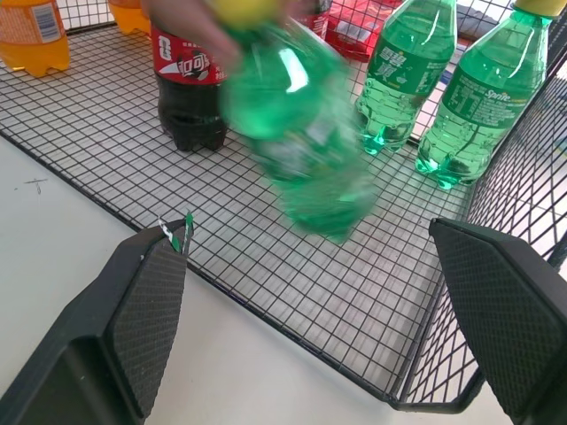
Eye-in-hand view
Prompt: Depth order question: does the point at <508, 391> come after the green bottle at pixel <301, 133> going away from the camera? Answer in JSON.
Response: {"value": false}

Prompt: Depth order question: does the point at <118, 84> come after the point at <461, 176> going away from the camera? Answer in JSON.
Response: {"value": true}

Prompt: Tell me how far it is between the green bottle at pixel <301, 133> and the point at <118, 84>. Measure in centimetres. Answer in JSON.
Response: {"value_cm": 29.8}

